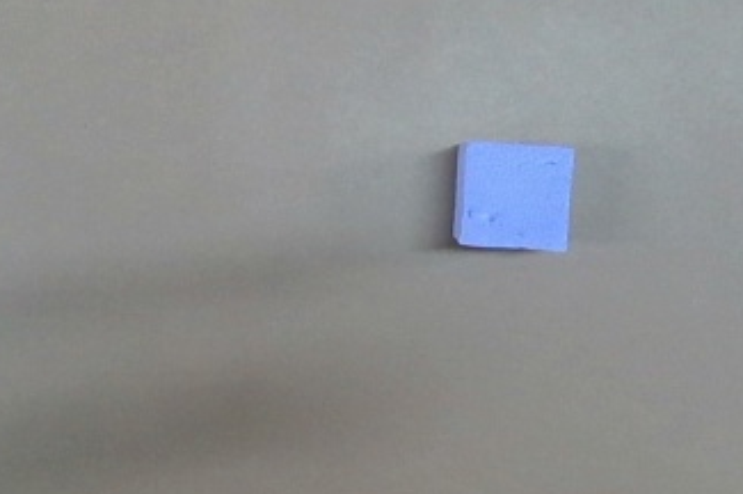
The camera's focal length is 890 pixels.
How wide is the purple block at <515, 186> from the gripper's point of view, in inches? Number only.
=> 2.4
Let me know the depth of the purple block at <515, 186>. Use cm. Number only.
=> 49.3
